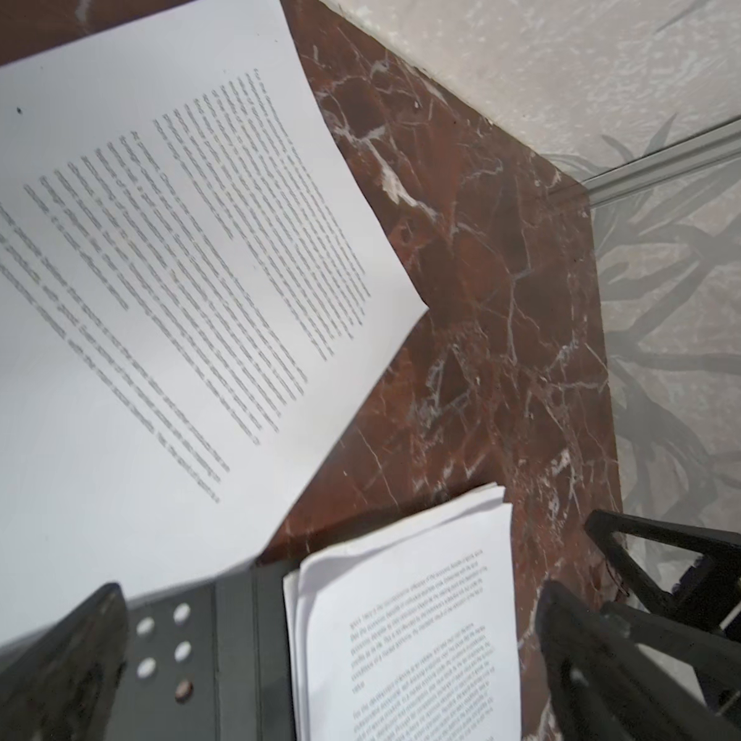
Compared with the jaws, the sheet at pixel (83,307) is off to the left.
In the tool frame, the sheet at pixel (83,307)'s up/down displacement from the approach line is 3.4 centimetres up.
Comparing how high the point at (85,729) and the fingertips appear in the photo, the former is lower.
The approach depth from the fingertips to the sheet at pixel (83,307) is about 10.0 centimetres.
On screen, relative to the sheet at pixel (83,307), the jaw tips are lower.
